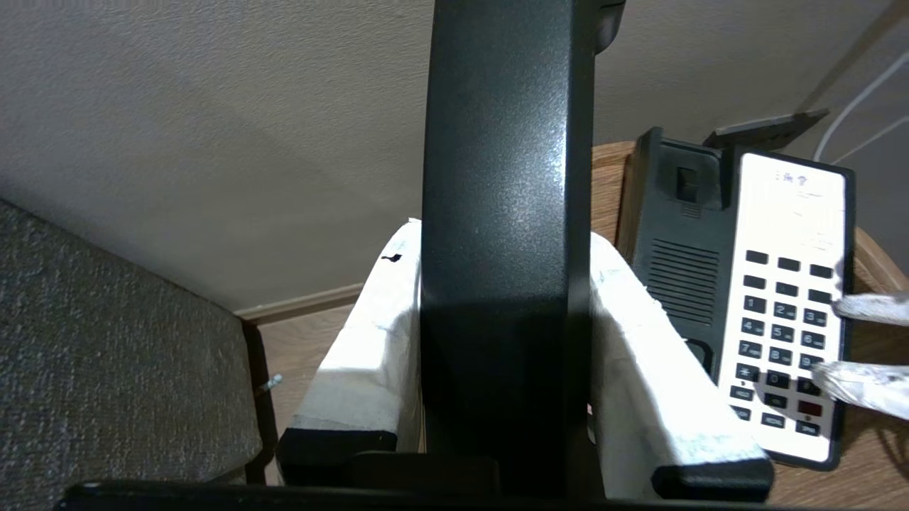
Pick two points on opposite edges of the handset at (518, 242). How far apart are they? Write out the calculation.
Real size ≈ 3.2 cm
Edge pixels: (422, 234), (589, 249)
Size in the image = √((589 − 422)² + (249 − 234)²) = 168 px
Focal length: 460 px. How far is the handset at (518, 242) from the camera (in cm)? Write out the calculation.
Depth = focal length × real size / size in the image = 460 × 3.2 / 168 = 8.8 cm
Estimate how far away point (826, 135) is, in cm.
69.7
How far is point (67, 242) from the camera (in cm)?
43.3
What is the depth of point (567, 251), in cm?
8.4
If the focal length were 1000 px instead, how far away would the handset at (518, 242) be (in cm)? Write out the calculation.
Depth = focal length × real size / size in the image = 1000 × 3.2 / 168 = 19.0 cm
